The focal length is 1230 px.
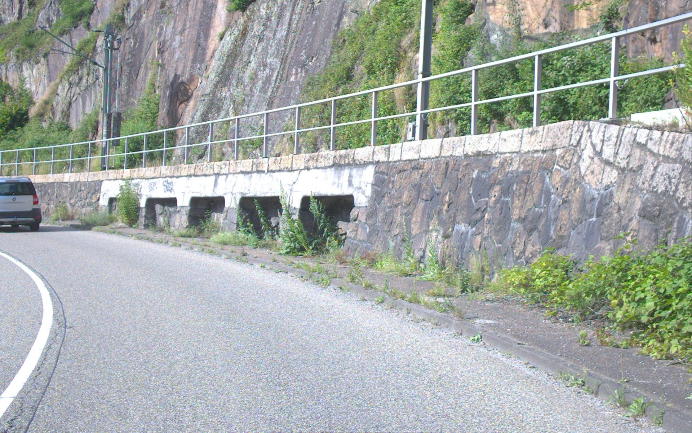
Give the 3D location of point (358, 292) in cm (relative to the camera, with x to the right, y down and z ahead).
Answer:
(21, 114, 1769)

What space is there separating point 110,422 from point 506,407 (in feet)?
9.09

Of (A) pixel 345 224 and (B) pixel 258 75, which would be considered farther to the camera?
(B) pixel 258 75

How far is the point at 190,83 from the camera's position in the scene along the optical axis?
59048 mm

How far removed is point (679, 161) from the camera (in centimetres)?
1226

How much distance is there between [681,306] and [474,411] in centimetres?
260

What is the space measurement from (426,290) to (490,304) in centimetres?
186

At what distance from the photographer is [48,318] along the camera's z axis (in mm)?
15030

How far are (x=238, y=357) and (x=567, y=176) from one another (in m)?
5.66

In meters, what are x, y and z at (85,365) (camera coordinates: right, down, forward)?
(-2.33, 1.38, 11.17)

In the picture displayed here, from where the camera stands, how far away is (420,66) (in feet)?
127

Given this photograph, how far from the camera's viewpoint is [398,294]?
16095mm

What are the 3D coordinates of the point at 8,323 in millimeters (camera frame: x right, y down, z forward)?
(-4002, 1316, 14747)

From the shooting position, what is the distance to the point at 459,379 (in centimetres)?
1016

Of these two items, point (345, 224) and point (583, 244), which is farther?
point (345, 224)

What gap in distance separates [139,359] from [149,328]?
8.11ft

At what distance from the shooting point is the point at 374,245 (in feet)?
70.8

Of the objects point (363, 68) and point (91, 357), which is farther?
point (363, 68)

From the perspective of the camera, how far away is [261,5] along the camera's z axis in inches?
2206

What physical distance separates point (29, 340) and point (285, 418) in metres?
5.48

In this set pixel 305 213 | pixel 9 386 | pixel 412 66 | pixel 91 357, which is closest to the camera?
pixel 9 386

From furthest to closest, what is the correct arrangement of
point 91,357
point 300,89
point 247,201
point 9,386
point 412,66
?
point 300,89, point 412,66, point 247,201, point 91,357, point 9,386

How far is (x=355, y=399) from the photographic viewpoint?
9.27 m
